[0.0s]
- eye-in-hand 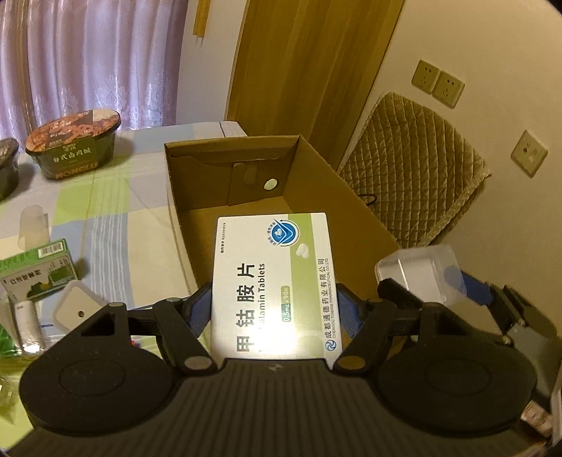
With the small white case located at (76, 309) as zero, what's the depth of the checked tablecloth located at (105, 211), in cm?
15.1 cm
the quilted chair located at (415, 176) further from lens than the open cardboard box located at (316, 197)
yes
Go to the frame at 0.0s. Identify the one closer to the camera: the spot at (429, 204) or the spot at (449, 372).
the spot at (449, 372)
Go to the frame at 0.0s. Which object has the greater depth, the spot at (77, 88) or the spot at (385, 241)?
the spot at (77, 88)
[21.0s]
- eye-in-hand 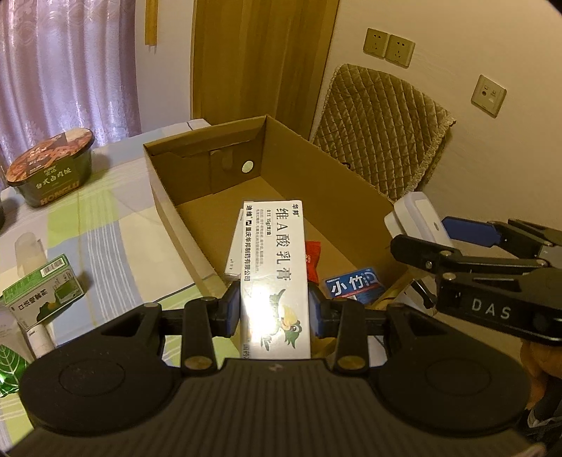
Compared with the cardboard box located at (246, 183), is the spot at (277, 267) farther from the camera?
no
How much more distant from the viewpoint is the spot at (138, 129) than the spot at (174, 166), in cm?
94.3 cm
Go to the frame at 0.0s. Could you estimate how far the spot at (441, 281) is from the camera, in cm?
17.3 cm
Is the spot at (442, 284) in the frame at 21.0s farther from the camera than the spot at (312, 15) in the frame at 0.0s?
no
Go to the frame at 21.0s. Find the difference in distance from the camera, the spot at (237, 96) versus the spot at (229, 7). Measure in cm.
21.6 cm
